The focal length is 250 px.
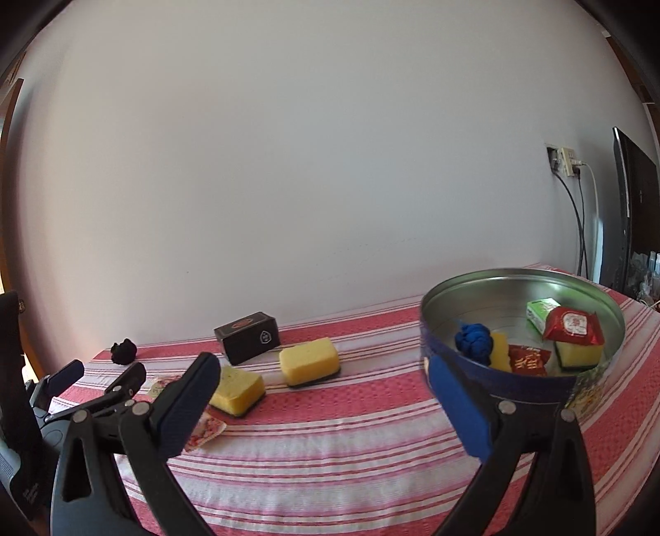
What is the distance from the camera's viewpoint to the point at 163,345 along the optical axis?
17.69 inches

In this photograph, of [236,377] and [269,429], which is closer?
[269,429]

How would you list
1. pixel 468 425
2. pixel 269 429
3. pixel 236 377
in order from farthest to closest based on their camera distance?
pixel 236 377 → pixel 269 429 → pixel 468 425

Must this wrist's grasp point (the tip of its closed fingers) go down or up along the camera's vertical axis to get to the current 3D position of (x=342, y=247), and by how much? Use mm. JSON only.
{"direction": "up", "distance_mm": 96}

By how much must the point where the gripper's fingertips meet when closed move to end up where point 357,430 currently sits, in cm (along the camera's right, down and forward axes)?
(3.0, 9.5, 6.6)

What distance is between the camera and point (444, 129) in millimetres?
382

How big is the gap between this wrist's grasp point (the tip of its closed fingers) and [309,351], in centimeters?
16.8

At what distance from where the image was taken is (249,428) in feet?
0.709

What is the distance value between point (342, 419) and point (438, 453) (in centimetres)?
9.6

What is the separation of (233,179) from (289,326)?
0.280m

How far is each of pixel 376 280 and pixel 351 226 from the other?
4.29 inches

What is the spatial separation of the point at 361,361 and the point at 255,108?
0.443 m

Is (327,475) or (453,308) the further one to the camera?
(453,308)

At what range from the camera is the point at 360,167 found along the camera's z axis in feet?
1.313

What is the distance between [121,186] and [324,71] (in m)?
0.466

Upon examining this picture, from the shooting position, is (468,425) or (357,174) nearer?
(468,425)

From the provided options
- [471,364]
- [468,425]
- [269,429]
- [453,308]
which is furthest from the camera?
[453,308]

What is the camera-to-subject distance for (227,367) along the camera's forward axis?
11.16 inches

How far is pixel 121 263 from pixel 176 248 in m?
0.165

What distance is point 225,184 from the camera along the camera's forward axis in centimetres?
39.6

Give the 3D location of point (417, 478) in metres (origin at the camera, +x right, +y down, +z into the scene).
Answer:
(0.068, 0.141, 0.132)

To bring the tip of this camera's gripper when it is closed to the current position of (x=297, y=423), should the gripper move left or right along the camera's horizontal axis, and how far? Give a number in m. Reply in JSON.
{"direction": "left", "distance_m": 0.025}

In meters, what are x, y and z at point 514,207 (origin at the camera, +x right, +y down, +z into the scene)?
(0.428, -0.166, 0.427)

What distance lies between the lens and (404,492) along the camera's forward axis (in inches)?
4.86

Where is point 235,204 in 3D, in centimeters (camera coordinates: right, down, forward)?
(-15.1, -13.5, 40.7)

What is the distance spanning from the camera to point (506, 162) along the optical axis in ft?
1.313

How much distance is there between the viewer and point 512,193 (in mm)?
419
